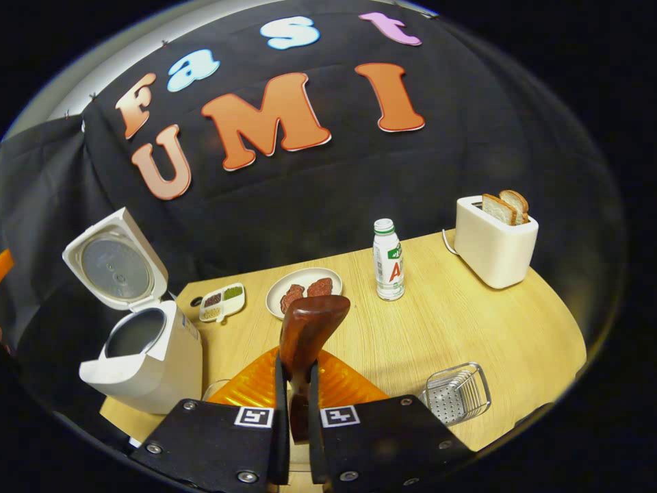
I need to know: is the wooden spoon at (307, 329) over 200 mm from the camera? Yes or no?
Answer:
no
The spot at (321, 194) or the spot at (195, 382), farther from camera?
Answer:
spot at (321, 194)
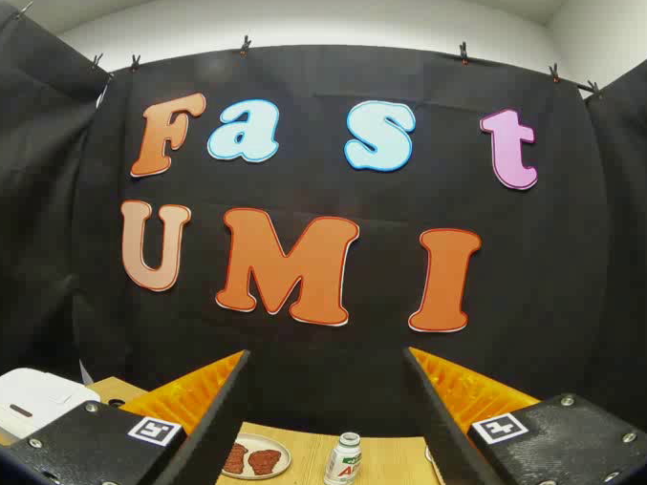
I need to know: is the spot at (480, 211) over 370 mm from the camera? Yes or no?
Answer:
yes
